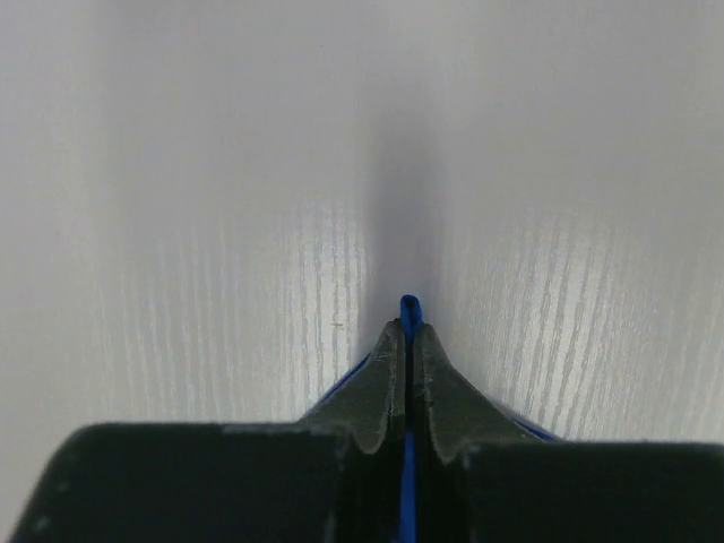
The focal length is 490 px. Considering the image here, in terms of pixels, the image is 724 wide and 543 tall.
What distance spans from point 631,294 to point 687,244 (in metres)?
0.021

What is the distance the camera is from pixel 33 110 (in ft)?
0.501

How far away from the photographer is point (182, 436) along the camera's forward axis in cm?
3.6

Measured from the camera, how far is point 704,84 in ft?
0.404

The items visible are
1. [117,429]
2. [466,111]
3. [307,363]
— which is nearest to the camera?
[117,429]

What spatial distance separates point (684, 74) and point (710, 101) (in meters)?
0.011

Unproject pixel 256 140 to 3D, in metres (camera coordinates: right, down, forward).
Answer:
(-0.030, -0.038, 0.145)

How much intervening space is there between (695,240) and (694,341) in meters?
0.031

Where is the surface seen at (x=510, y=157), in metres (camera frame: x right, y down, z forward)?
(0.042, -0.032, 0.135)

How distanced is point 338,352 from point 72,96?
0.107m

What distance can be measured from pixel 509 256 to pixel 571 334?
31 millimetres

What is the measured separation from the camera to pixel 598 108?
0.129 metres

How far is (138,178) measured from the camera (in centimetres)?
15.2

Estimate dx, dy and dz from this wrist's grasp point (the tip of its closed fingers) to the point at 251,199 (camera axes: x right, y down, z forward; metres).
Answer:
(-0.047, -0.040, 0.000)

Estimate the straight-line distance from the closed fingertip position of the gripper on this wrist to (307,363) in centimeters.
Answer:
3.5

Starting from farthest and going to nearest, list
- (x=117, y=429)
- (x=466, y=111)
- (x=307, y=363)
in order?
1. (x=307, y=363)
2. (x=466, y=111)
3. (x=117, y=429)

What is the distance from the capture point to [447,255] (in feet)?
0.471

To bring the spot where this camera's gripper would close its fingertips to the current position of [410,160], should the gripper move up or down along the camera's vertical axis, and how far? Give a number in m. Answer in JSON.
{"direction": "up", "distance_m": 0.051}

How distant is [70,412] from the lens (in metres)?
0.173

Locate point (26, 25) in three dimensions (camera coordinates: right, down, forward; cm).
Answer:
(-9.4, -6.9, 14.8)

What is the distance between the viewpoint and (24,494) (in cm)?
18.3

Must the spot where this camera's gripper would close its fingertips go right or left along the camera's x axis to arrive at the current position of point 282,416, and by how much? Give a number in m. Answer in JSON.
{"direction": "left", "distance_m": 0.041}

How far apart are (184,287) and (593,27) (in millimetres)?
140

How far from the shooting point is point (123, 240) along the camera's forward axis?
0.157 metres

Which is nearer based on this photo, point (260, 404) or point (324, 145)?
point (324, 145)

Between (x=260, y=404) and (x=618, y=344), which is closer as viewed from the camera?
(x=618, y=344)
